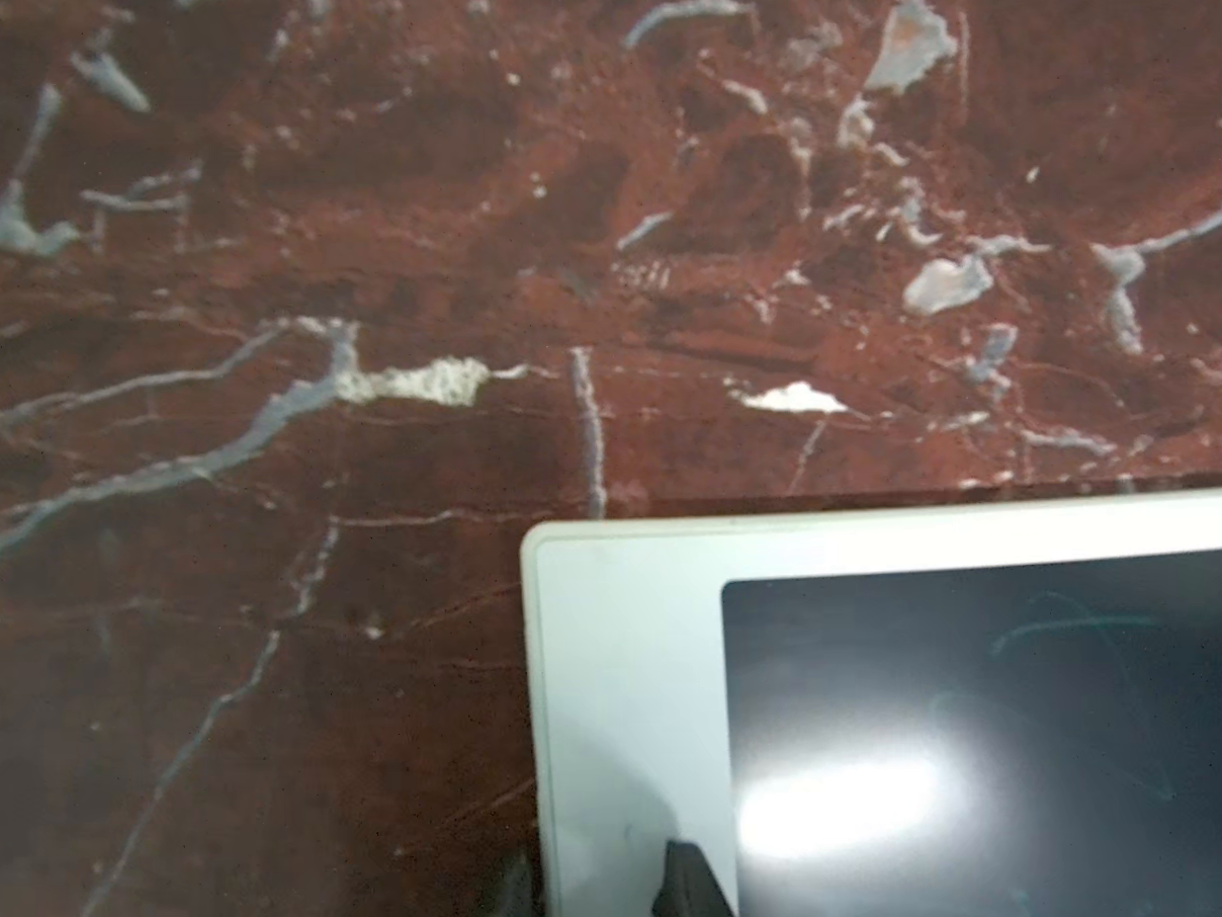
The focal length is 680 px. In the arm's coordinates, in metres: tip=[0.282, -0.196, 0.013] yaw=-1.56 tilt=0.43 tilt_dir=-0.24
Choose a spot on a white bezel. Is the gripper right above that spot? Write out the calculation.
White bezel: pixel (633, 725)
Spot straight below the gripper: (594, 871)
Offset right in the image ~ 0.005 m
Offset up in the image ~ 0.020 m
Image right, in the arm's axes = (cos(yaw), sin(yaw)) = (cos(-1.56), sin(-1.56)) = (0.011, -1.000)
Image up, in the arm's axes = (-sin(yaw), cos(yaw)) = (1.000, 0.011)
Move = offset right * image right + offset up * image up = 0.005 * (0.011, -1.000) + 0.020 * (1.000, 0.011) = (0.020, -0.005) m
New position = tip + move = (0.282, -0.196) + (0.020, -0.005) = (0.302, -0.201) m
Distance to move = sqrt(0.020**2 + (-0.005)**2) = 0.021 m
Lined up (within 0.02 m)? 0.021 >= 0.02, so no
